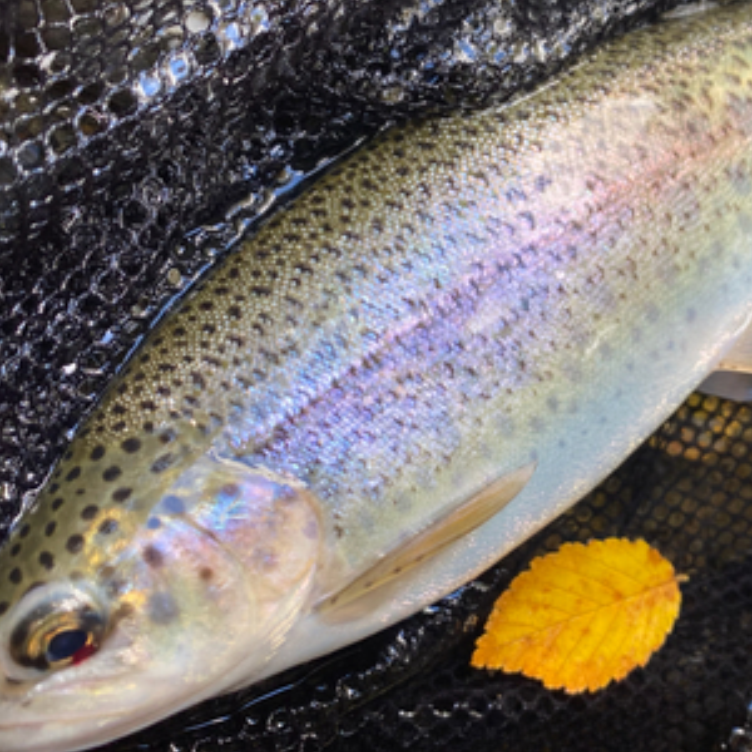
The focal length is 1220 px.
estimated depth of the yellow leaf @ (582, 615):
28.4 cm
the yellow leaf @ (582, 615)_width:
3.3 cm
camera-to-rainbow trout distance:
24.1 cm
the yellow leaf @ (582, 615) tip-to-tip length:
5.1 cm
